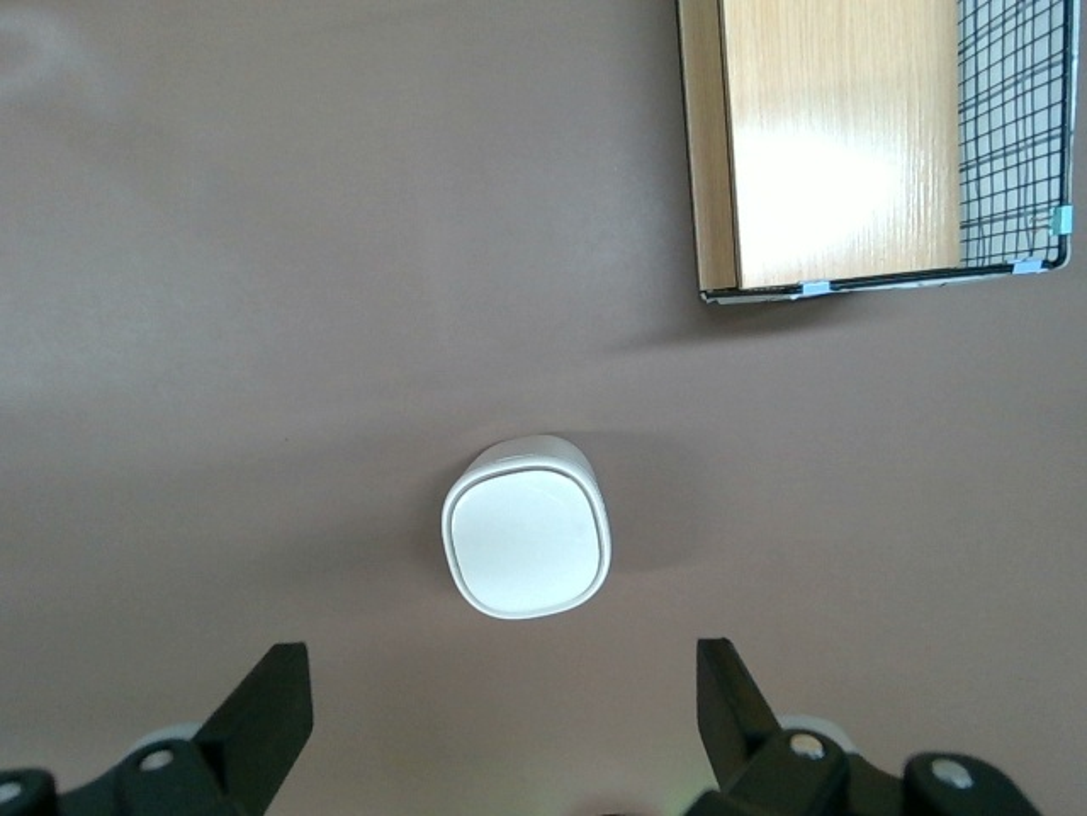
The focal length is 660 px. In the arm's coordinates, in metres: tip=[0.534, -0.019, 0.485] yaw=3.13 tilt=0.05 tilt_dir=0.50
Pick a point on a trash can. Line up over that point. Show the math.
Trash can: at (527, 527)
Going straight down, the gripper lands at: (565, 386)
Error right in the picture: about -0.030 m
Error up in the picture: about -0.098 m
Picture right, in the arm's axes = (cos(yaw), sin(yaw)) = (cos(3.13), sin(3.13)) = (-1.000, 0.012)
Picture up, in the arm's axes = (-sin(yaw), cos(yaw)) = (-0.012, -1.000)
Move = error right * picture right + error up * picture up = -0.030 * (-1.000, 0.012) + (-0.098) * (-0.012, -1.000) = (0.031, 0.098) m
New position = tip + move = (0.534, -0.019) + (0.031, 0.098) = (0.565, 0.079) m
Distance to move = sqrt(0.031^2 + 0.098^2) = 0.103 m
Already lined up (within 0.02 m)? 0.103 >= 0.02, so no
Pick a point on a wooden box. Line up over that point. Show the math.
Wooden box: at (844, 145)
Going straight down, the gripper lands at: (565, 386)
Error right in the picture: about 0.203 m
Error up in the picture: about 0.184 m
Picture right, in the arm's axes = (cos(yaw), sin(yaw)) = (cos(3.13), sin(3.13)) = (-1.000, 0.012)
Picture up, in the arm's axes = (-sin(yaw), cos(yaw)) = (-0.012, -1.000)
Move = error right * picture right + error up * picture up = 0.203 * (-1.000, 0.012) + 0.184 * (-0.012, -1.000) = (-0.205, -0.182) m
New position = tip + move = (0.534, -0.019) + (-0.205, -0.182) = (0.329, -0.201) m
Distance to move = sqrt((-0.205)^2 + (-0.182)^2) = 0.274 m
Already lined up (within 0.02 m)? 0.274 >= 0.02, so no
